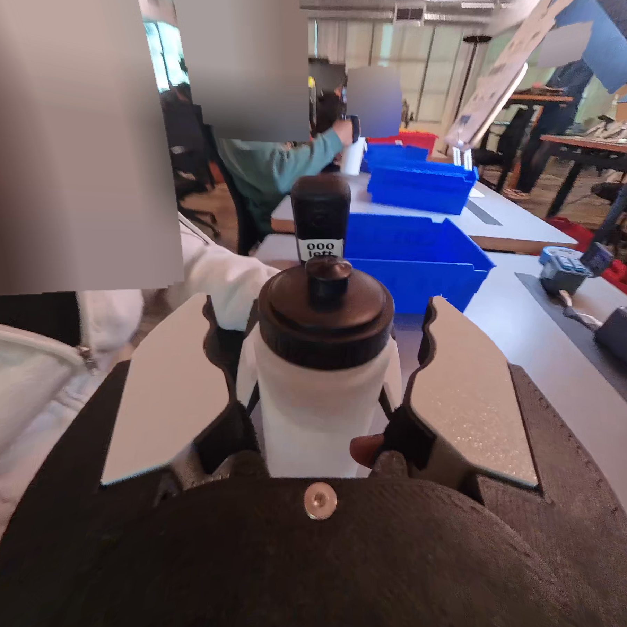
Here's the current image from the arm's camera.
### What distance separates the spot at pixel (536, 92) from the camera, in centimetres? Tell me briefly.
Around 307.4 cm.

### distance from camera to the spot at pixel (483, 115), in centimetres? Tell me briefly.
Its depth is about 84.9 cm.

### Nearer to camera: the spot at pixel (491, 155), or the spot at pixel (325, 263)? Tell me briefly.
The spot at pixel (325, 263), I think.

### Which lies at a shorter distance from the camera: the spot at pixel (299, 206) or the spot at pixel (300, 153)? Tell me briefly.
I'd say the spot at pixel (299, 206).

